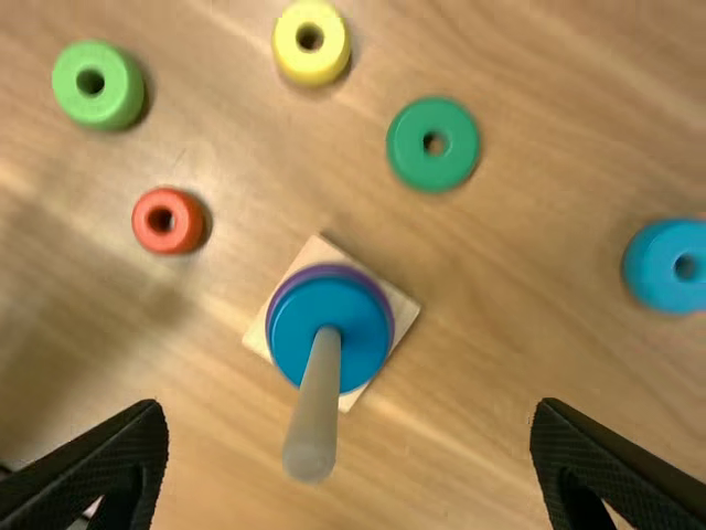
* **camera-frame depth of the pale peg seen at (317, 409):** 14 cm
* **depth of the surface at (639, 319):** 29 cm
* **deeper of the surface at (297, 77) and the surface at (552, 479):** The surface at (297, 77)
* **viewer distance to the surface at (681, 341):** 29 cm
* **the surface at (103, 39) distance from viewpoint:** 28 cm
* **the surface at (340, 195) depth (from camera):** 29 cm
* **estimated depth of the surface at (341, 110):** 28 cm
